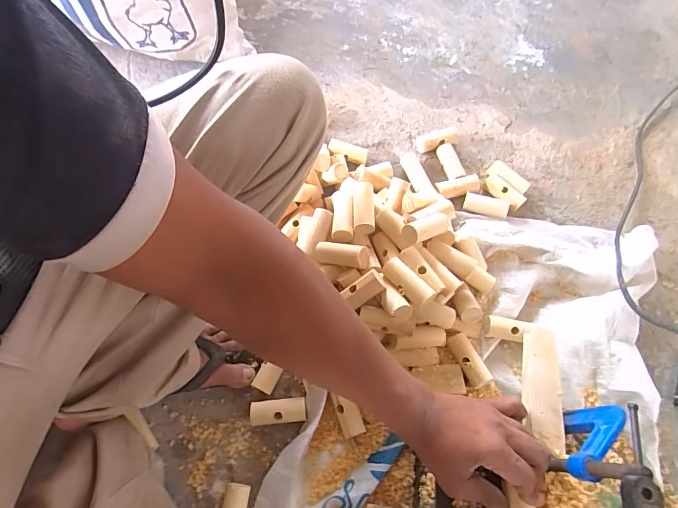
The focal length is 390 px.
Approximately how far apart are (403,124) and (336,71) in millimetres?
201

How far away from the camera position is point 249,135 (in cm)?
38.5

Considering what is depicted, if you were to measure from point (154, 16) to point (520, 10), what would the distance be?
82.3 cm

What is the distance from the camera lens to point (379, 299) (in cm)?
53.5

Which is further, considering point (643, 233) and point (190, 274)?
point (643, 233)

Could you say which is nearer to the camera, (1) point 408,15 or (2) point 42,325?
(2) point 42,325

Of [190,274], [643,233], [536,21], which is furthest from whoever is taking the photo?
[536,21]

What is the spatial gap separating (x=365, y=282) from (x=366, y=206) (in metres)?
0.12

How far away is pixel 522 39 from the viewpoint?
0.90 metres

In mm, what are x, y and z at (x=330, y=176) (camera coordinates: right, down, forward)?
(-14, -132, 664)

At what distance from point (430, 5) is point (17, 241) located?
3.445 feet

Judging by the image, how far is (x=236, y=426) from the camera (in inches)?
21.45

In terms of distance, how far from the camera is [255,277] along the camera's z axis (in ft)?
0.84

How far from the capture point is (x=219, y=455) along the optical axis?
0.53 metres

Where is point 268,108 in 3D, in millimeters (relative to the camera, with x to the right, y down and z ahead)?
(-71, -144, 387)

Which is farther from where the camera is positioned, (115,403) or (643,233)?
(643,233)

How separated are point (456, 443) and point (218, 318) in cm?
24.4

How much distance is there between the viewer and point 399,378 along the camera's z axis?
359 mm

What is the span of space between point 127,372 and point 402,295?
34.5 cm

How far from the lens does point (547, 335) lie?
44.2 cm

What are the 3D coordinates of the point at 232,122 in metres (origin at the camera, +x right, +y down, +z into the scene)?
(-0.103, -0.127, 0.377)

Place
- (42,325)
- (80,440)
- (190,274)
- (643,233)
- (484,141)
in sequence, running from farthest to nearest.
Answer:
1. (484,141)
2. (643,233)
3. (80,440)
4. (42,325)
5. (190,274)

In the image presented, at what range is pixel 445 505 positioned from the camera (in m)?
0.39
